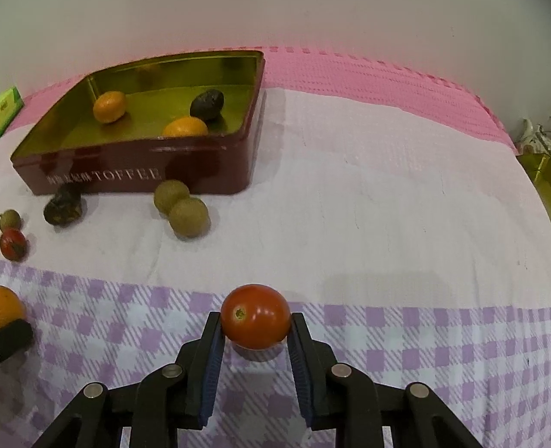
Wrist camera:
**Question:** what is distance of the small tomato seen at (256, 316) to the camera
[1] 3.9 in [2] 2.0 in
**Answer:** [1]

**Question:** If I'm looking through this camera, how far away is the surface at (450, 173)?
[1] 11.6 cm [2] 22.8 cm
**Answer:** [2]

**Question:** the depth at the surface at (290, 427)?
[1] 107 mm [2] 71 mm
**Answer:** [1]

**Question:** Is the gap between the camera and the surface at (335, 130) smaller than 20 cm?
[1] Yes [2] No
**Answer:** [2]

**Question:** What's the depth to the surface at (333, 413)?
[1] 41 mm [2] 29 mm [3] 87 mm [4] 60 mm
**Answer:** [4]

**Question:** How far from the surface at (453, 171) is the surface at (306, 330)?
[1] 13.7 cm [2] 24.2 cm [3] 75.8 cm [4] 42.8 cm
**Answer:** [2]

